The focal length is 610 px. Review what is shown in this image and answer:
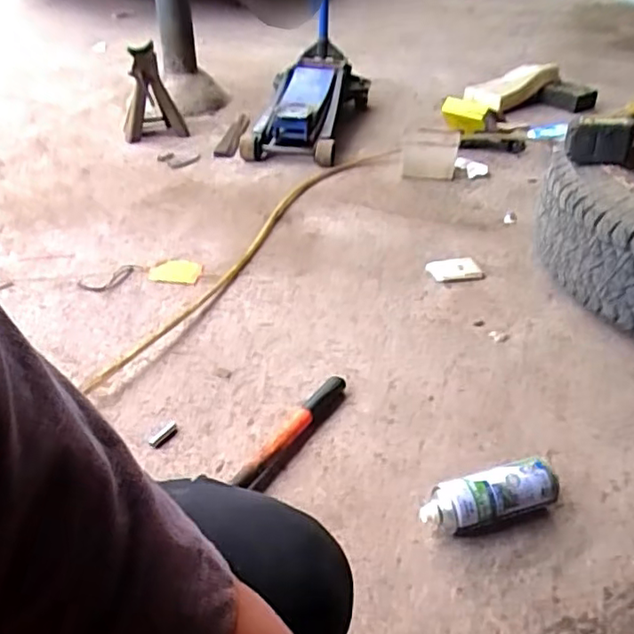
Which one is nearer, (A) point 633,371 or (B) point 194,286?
(A) point 633,371

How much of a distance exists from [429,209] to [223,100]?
36.28 inches

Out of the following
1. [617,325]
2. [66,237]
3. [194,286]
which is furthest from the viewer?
[66,237]

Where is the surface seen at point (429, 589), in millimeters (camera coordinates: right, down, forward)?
(138, 332, 740)

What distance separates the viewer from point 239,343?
1092mm

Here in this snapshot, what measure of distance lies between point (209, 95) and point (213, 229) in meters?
0.71

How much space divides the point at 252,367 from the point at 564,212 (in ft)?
2.06

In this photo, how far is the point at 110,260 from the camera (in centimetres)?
128.2

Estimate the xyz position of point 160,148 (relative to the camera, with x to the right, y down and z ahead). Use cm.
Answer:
(-44.8, -48.1, 174.0)

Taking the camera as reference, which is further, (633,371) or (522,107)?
(522,107)

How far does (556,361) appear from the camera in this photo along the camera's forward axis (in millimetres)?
1055

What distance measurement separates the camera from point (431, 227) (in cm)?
138.7

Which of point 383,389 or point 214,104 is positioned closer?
point 383,389

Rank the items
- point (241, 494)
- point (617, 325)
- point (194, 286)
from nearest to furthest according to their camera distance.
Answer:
point (241, 494), point (617, 325), point (194, 286)

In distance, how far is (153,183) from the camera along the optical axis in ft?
5.10

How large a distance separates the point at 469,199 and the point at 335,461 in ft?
2.83

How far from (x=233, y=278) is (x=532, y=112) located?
119.5 centimetres

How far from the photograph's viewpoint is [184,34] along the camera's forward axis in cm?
194.1

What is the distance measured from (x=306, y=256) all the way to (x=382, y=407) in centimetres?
47.5

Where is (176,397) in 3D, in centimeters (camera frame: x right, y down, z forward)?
(-22.3, 12.9, 96.5)

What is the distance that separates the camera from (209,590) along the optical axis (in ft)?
0.85

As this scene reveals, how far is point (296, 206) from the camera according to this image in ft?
4.91

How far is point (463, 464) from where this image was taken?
2.897 ft
